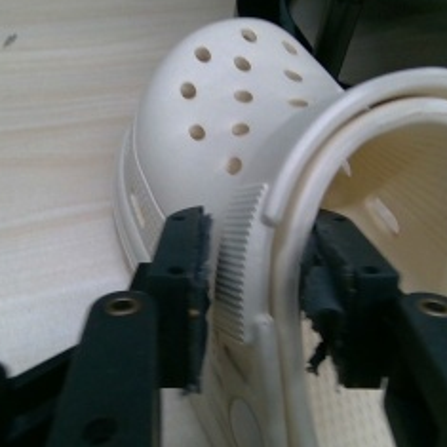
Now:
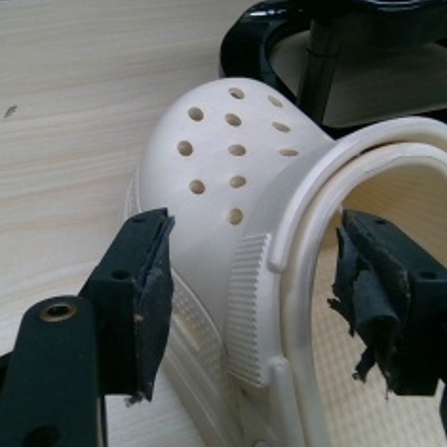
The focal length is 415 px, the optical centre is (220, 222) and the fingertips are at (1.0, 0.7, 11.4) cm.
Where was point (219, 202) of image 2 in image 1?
[219, 150]
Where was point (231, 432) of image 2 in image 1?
[210, 387]
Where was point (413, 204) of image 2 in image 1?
[426, 168]
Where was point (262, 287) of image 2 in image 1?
[253, 241]
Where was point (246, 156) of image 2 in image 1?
[252, 104]
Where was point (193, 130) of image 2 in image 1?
[198, 71]
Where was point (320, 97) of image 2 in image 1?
[339, 47]
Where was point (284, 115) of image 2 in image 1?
[297, 62]
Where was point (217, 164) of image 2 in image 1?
[221, 110]
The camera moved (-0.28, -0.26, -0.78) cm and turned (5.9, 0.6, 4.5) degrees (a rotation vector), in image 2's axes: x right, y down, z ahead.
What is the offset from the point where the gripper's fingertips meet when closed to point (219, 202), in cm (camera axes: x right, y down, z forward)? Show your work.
In image 1: (219, 150)
Lens distortion: small
Without the rotation = (219, 150) rotated by (-5.9, -0.6, -4.5) degrees = (211, 194)
Shift in x = 211 - 219 = -8 px, too small to triangulate
Depth by eye ≈ 15.5 cm
Right of the camera = (x - centre x) × depth / focal length = (219 - 220) × 15.5 / 415 = 0.0 cm
Down from the camera = (y - centre y) × depth / focal length = (202 - 222) × 15.5 / 415 = -0.7 cm
From the fingertips = (right, down, depth) - fingertips = (0.0, -0.7, 15.5) - (1.0, 0.7, 11.4) = (-1.0, -1.4, 4.1) cm
Between the fingers? no
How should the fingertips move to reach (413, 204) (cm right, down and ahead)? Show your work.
In image 1: (426, 168)
Lens distortion: small
Without the rotation = (426, 168) rotated by (-5.9, -0.6, -4.5) degrees = (415, 196)
Shift in y = 196 - 204 = -8 px, too small to triangulate
Depth by eye ≈ 15.1 cm
Right of the camera = (x - centre x) × depth / focal length = (413 - 220) × 15.1 / 415 = 7.0 cm
Down from the camera = (y - centre y) × depth / focal length = (204 - 222) × 15.1 / 415 = -0.7 cm
From the fingertips = (right, down, depth) - fingertips = (7.0, -0.7, 15.1) - (1.0, 0.7, 11.4) = (6.0, -1.4, 3.7) cm
Between the fingers? no
